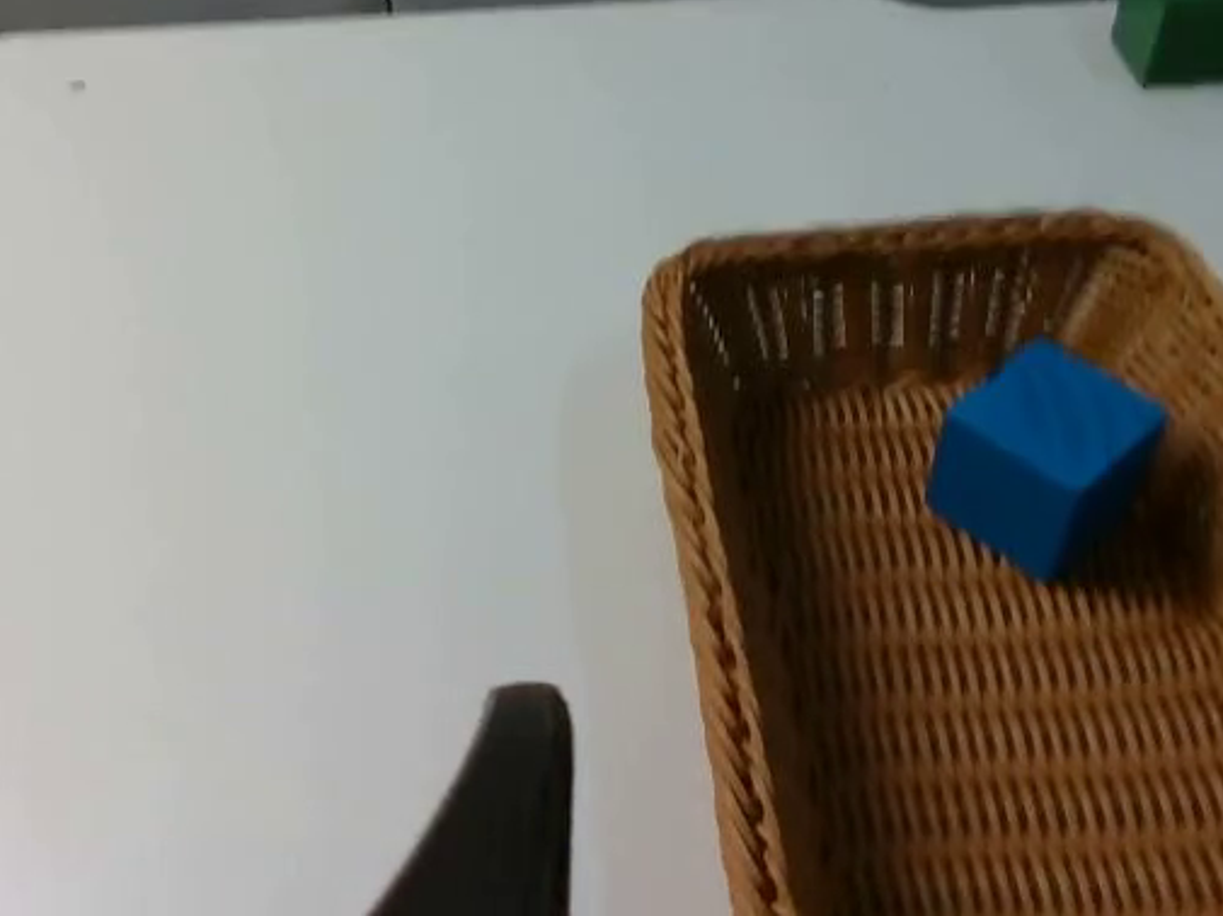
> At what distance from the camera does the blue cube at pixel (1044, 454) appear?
approx. 467 millimetres
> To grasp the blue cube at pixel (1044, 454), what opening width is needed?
approx. 69 millimetres
